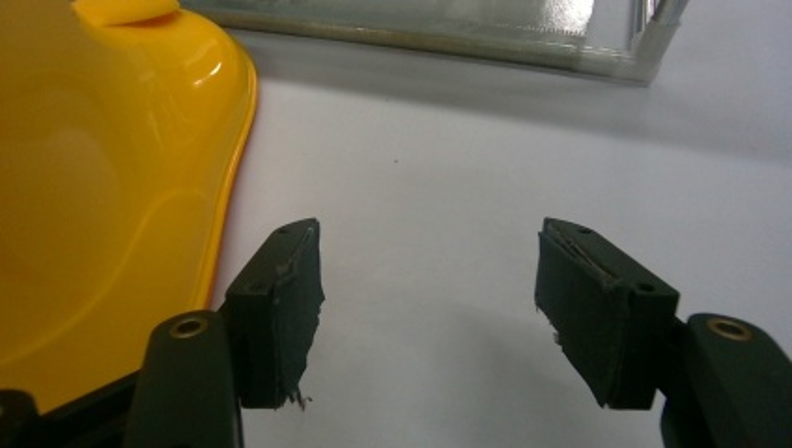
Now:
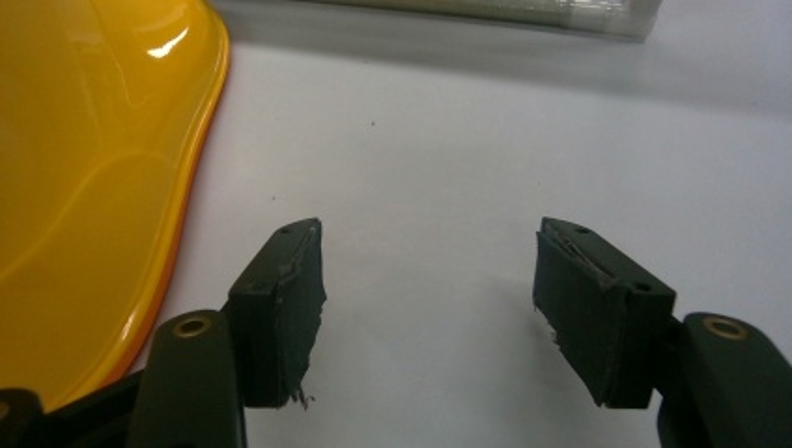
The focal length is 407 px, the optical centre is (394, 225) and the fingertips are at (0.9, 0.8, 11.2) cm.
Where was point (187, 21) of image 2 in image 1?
[219, 56]
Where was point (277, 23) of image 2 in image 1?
[301, 60]
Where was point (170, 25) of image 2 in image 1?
[202, 59]
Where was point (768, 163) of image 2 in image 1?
[767, 201]
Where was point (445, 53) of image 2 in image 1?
[462, 92]
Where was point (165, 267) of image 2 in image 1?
[207, 298]
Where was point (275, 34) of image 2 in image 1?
[299, 71]
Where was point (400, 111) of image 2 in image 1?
[420, 148]
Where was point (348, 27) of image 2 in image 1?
[368, 65]
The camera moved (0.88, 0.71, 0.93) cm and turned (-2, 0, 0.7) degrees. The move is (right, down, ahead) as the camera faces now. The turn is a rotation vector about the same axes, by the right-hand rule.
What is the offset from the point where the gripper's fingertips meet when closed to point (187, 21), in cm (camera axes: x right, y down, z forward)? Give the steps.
Same point in image 1: (219, 56)
Lens distortion: small
Without the rotation = (219, 56) rotated by (2, 0, -0.7) degrees = (214, 41)
Shift in x = 214 - 187 = 27 px
Pixels from centre = 214 - 394 = -180 px
Depth = (focal length * move right - pixels from centre * move ahead) / shift = (407 * 0.88 - (-180) * 0.93) / 27 = (358.16 - (-167.4)) / 27 = 525.56 / 27 = 19.5 cm
Right of the camera ≈ -10.1 cm
Down from the camera ≈ -9.9 cm
From the fingertips = (right, down, depth) - fingertips = (-10.1, -9.9, 19.5) - (0.9, 0.8, 11.2) = (-11.0, -10.7, 8.3) cm
If I closed now, would that point be between the fingertips? no
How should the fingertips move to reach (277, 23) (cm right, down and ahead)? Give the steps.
Same point in image 1: (301, 60)
Lens distortion: small
Without the rotation = (301, 60) rotated by (2, 0, -0.7) degrees = (297, 44)
Shift in y = 44 - 23 = 21 px
Pixels from centre = 44 - 225 = -181 px
Depth = (focal length * move down - pixels from centre * move ahead) / shift = (407 * 0.71 - (-181) * 0.93) / 21 = (288.97 - (-168.33)) / 21 = 457.3 / 21 = 21.8 cm
Right of the camera = (x - centre x) * depth / focal length = (277 - 394) * 21.8 / 407 = -6.3 cm
Down from the camera = (y - centre y) * depth / focal length = (23 - 225) * 21.8 / 407 = -10.8 cm
From the fingertips = (right, down, depth) - fingertips = (-6.3, -10.8, 21.8) - (0.9, 0.8, 11.2) = (-7.2, -11.6, 10.6) cm
If I closed now, would that point be between the fingertips? no
